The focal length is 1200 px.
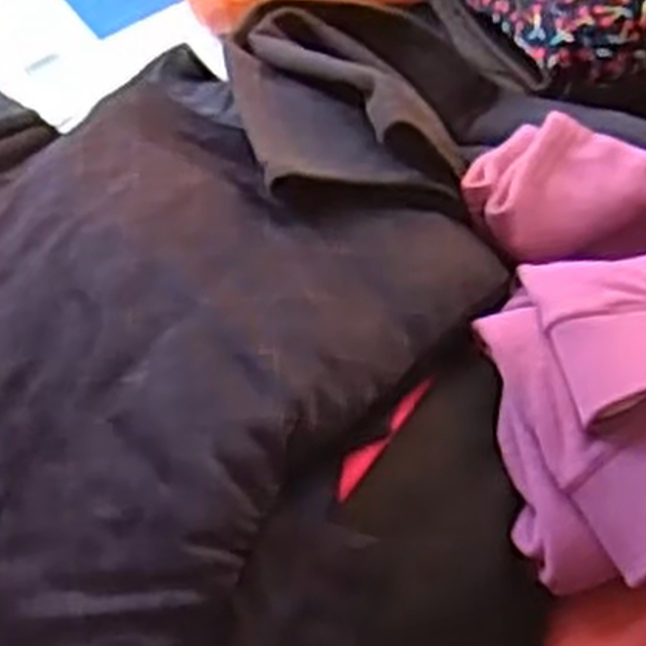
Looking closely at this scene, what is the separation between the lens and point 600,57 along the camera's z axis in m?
0.836

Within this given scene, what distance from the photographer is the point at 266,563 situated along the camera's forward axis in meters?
0.622

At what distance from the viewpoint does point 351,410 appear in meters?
0.649

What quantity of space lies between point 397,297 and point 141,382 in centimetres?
14.8

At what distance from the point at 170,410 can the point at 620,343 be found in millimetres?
250

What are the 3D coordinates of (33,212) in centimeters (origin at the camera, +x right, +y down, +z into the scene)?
(-17.8, -6.9, 77.9)

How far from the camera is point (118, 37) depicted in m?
1.071

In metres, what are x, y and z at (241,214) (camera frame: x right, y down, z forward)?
(-0.046, -0.063, 0.711)

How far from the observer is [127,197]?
0.751 metres

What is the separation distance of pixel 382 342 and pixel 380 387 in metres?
0.025

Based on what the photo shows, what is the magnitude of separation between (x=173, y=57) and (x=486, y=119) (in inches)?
9.08

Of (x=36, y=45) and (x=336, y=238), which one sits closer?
(x=336, y=238)

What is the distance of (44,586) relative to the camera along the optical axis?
0.626 meters

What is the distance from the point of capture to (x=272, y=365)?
64.2cm

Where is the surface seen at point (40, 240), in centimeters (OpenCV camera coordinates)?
(-16.7, -4.9, 74.7)

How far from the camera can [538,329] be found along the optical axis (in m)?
0.683

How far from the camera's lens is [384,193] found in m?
0.713

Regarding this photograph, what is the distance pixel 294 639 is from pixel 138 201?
283mm

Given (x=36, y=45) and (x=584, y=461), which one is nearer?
(x=584, y=461)

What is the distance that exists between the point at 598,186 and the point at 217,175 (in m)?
0.246
